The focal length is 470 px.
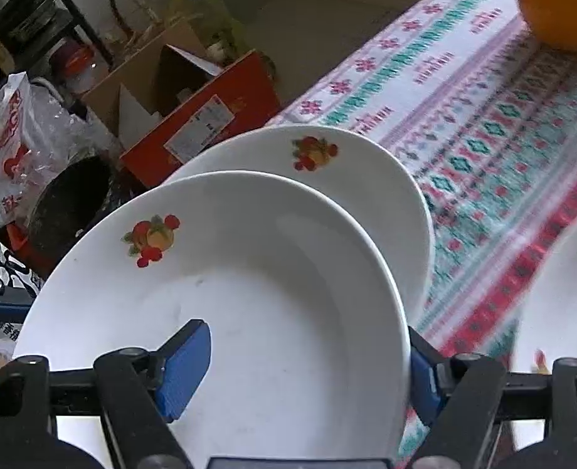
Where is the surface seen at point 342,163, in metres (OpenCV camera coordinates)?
(0.030, -0.040, 0.261)

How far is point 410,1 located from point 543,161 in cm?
120.7

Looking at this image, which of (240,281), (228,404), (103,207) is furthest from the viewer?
(103,207)

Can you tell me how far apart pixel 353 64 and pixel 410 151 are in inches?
4.11

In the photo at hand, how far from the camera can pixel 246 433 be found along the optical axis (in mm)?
152

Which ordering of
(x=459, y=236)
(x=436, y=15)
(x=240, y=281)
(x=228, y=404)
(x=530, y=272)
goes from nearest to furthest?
(x=228, y=404) < (x=240, y=281) < (x=530, y=272) < (x=459, y=236) < (x=436, y=15)

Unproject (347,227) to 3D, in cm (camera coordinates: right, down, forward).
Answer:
(1.9, -0.2, 15.0)

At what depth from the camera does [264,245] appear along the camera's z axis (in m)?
0.18

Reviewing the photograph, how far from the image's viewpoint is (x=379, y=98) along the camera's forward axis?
30.8 cm

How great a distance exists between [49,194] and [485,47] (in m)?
0.95

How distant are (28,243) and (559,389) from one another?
1.05 metres

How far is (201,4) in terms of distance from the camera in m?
1.12

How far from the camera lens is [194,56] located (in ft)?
3.09

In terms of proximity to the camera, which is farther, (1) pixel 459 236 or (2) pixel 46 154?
(2) pixel 46 154

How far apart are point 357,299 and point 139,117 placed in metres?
0.85

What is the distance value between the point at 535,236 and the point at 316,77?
1125mm

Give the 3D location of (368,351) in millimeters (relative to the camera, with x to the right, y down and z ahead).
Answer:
(24, 35, 135)

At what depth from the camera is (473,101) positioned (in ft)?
0.92

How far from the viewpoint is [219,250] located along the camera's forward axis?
19.1cm

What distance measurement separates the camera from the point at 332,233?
0.16 meters

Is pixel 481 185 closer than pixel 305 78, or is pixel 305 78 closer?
pixel 481 185

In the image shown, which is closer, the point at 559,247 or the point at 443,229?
the point at 559,247

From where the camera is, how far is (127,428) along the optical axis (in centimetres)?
6.6
